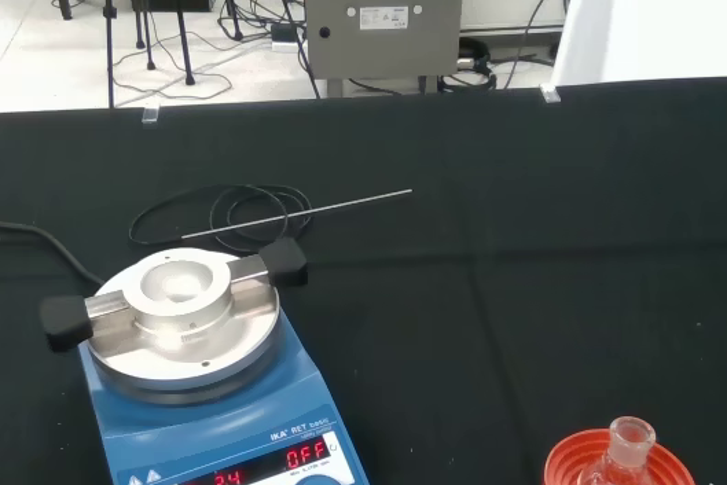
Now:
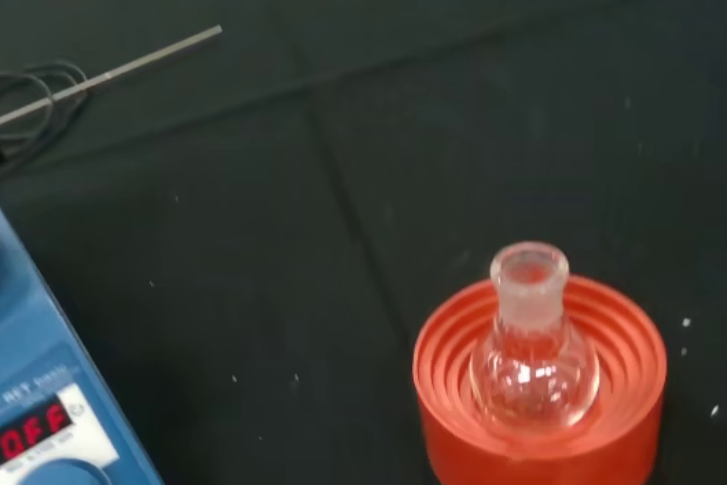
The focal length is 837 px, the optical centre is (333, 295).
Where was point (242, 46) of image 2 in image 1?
[426, 208]
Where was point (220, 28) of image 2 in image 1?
[411, 190]
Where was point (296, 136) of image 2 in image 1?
[461, 289]
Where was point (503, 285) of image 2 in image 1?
[616, 436]
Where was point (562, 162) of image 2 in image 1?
[647, 356]
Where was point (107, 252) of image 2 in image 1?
[326, 341]
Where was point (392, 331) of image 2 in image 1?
[518, 444]
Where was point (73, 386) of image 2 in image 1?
[332, 433]
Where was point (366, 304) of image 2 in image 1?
[502, 421]
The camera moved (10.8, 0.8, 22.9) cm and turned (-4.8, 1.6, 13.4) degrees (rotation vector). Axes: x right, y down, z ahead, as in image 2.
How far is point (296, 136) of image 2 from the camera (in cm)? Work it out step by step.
Same point in image 1: (461, 289)
Lens distortion: small
Without the rotation = (461, 289) rotated by (4.8, -1.6, -13.4) degrees = (425, 193)
Shift in x = 425 - 296 = 129 px
Pixels from centre = 425 - 333 = 92 px
Depth = (focal length · move right - pixels from centre · move ahead) / shift = (837 · 10.8 - 92 · 22.9) / 129 = (9039.6 - 2106.8) / 129 = 6932.8 / 129 = 53.7 cm
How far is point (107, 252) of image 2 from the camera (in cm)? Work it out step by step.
Same point in image 1: (326, 341)
Lens distortion: small
Without the rotation = (326, 341) rotated by (4.8, -1.6, -13.4) degrees = (306, 275)
Shift in x = 306 - 107 = 199 px
Pixels from centre = 306 - 333 = -27 px
Depth = (focal length · move right - pixels from centre · move ahead) / shift = (837 · 10.8 - (-27) · 22.9) / 199 = (9039.6 - (-618.3)) / 199 = 9657.9 / 199 = 48.5 cm
